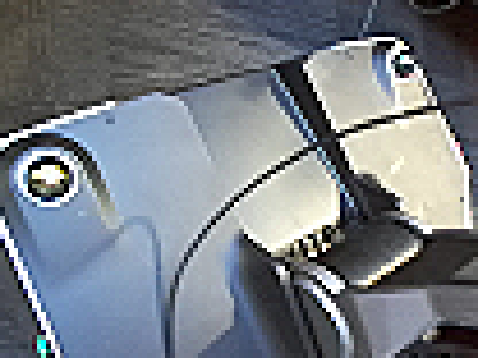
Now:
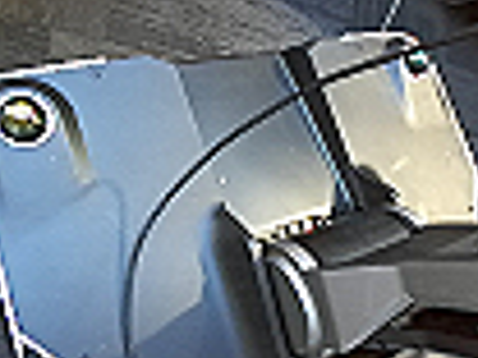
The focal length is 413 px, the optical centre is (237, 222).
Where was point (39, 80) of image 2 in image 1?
[56, 132]
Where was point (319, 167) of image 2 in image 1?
[323, 178]
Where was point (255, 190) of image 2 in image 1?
[268, 210]
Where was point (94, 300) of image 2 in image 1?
[139, 342]
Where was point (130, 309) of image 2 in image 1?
[173, 345]
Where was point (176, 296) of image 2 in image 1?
[213, 325]
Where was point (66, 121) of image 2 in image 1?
[89, 172]
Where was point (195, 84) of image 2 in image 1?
[202, 113]
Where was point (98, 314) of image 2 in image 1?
[145, 355]
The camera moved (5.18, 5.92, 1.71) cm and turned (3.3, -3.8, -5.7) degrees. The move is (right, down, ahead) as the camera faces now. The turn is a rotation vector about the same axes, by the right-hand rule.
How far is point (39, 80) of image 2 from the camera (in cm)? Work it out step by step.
Match in image 1: (56, 132)
Lens distortion: small
With the camera's turn undone = (56, 132) rotated by (-3.3, 3.8, 5.7) degrees = (98, 143)
Shift in y = 143 − 80 = 63 px
Pixels from centre = 143 − 222 = -79 px
Depth = (focal length × move down − pixels from centre × move ahead) ÷ shift = (413 × 5.92 − (-79) × 1.71) ÷ 63 = (2444.96 − (-135.09)) ÷ 63 = 2580.05 ÷ 63 = 41.0 cm
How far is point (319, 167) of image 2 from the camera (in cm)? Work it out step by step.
Match in image 1: (323, 178)
Lens distortion: small
With the camera's turn undone = (323, 178) rotated by (-3.3, 3.8, 5.7) degrees = (354, 212)
Shift in y = 212 − 167 = 45 px
Pixels from centre = 212 − 222 = -10 px
Depth = (focal length × move down − pixels from centre × move ahead) ÷ shift = (413 × 5.92 − (-10) × 1.71) ÷ 45 = (2444.96 − (-17.1)) ÷ 45 = 2462.06 ÷ 45 = 54.7 cm
